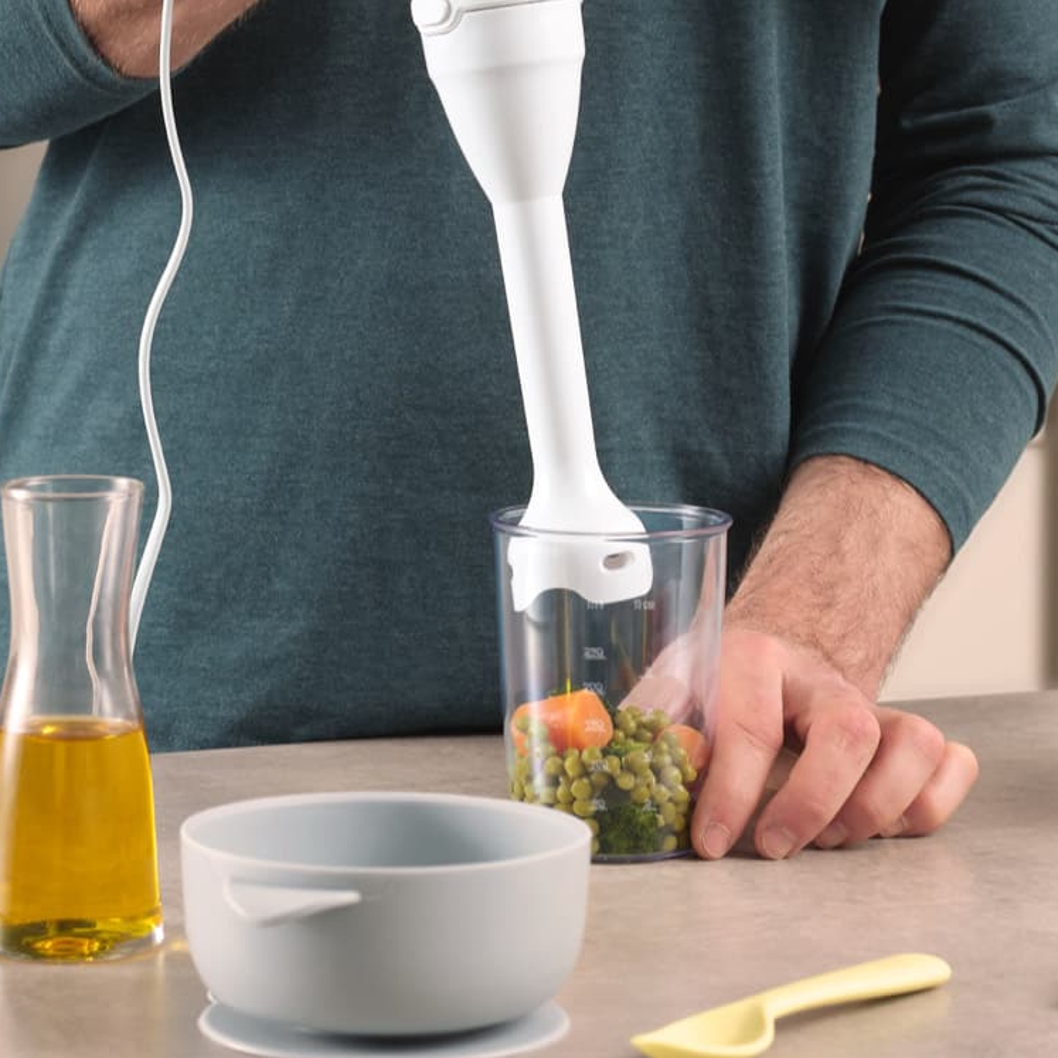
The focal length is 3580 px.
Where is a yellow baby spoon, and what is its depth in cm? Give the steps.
Position in the image: (795, 997)
Opposite edges: (647, 1055), (939, 959)
Apparent size = √((939 - 647)² + (1055 - 959)²) = 307 px
True size ≈ 9.7 cm
Distance from the camera = focal length × true size / apparent size = 3580 × 9.7 / 307 = 113.1 cm
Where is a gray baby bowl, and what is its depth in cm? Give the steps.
Position in the image: (385, 911)
Opposite edges: (186, 907), (585, 911)
Apparent size = √((585 - 186)² + (911 - 907)²) = 399 px
True size ≈ 12.3 cm
Distance from the camera = focal length × true size / apparent size = 3580 × 12.3 / 399 = 110.4 cm
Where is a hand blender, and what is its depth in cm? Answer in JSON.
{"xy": [520, 115], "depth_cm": 131.9}
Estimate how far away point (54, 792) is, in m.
1.191
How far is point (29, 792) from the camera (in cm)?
119.3
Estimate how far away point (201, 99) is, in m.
1.635
